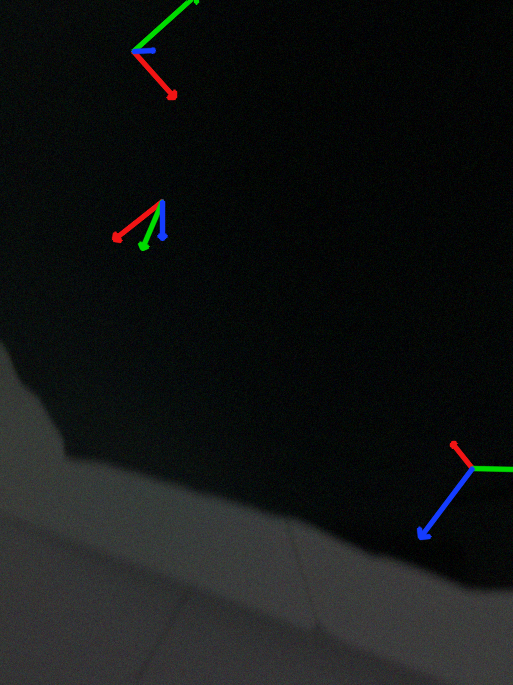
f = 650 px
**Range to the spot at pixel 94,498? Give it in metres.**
0.758 metres

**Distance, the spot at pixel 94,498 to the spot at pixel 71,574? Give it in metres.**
0.194 metres

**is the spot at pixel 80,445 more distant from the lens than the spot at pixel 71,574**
no

